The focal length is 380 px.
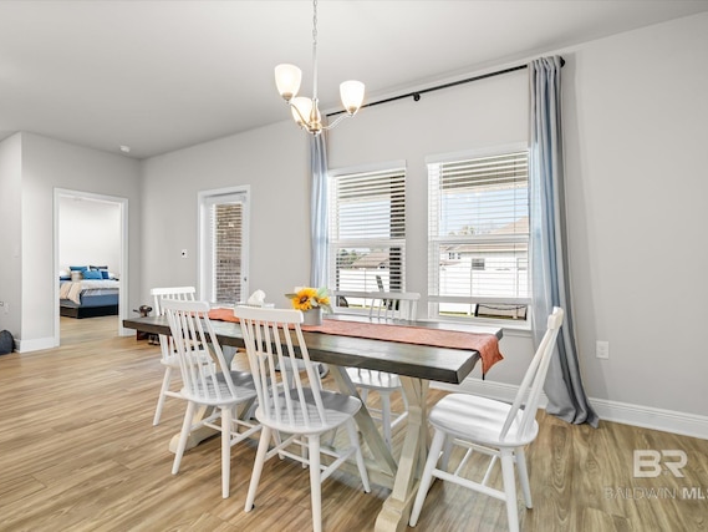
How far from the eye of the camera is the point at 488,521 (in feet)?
5.64

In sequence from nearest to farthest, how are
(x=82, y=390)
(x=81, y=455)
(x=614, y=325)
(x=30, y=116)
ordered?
(x=81, y=455)
(x=614, y=325)
(x=82, y=390)
(x=30, y=116)

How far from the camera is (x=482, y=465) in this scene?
2.20 metres

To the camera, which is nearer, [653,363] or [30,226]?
[653,363]

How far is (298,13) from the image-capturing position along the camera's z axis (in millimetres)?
2533

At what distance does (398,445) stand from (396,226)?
2035 millimetres

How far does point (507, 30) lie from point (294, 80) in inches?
67.0

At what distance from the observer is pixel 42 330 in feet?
16.6

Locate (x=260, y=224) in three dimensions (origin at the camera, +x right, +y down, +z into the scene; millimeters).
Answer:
(-1148, -506, 4706)

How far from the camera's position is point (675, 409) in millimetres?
2572

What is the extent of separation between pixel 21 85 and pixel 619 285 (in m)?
5.43

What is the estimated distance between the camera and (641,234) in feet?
8.71

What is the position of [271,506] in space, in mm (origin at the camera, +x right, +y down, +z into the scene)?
(-394, 1154, 1833)

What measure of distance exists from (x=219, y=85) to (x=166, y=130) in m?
1.66

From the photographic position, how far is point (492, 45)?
9.47ft

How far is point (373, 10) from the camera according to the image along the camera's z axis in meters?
2.52

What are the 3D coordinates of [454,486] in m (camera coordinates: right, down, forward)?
(0.53, 1.16, 1.99)

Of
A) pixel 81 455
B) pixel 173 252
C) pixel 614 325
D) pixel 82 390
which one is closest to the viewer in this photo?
pixel 81 455

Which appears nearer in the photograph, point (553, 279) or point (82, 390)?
point (553, 279)

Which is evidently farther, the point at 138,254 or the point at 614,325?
the point at 138,254

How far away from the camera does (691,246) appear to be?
8.22 feet

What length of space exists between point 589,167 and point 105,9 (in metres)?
3.52

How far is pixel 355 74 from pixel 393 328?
2.36m
